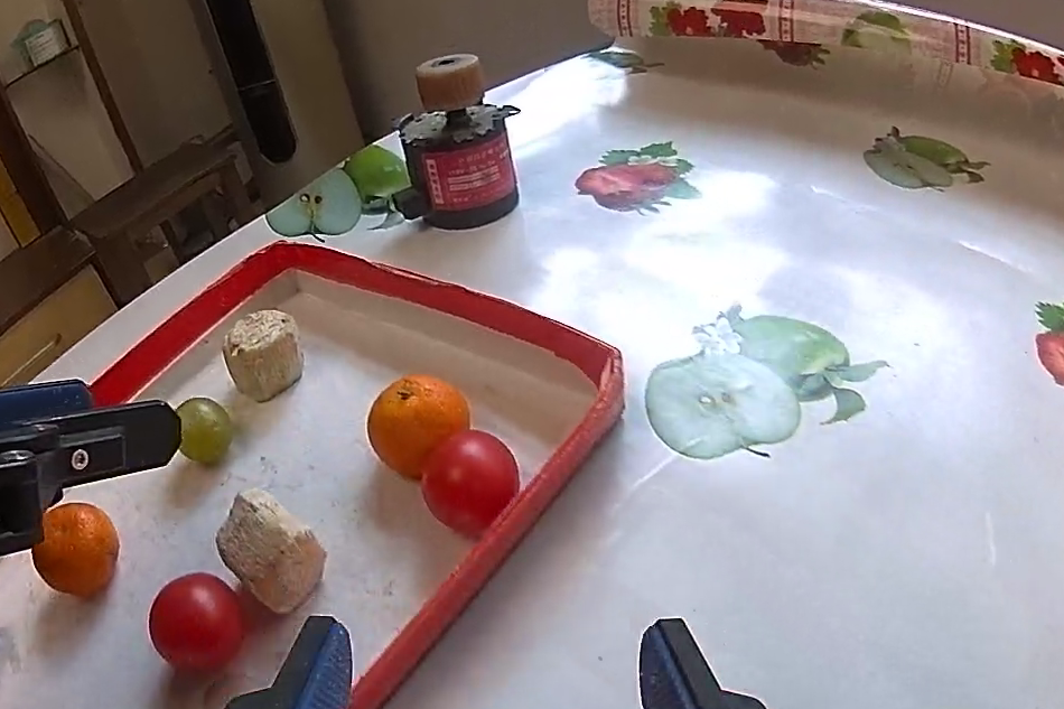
To get to the green fruit located at (x=207, y=429), must the orange located at (x=413, y=414) move right or left in the picture?
=> left
Would the tomato located at (x=469, y=475) be too wide to fit between fingers spread 0.01 metres apart?
=> yes
To bring the green fruit located at (x=207, y=429) to the tomato located at (x=469, y=475), is the motion to the right or to the left in the image?
=> right
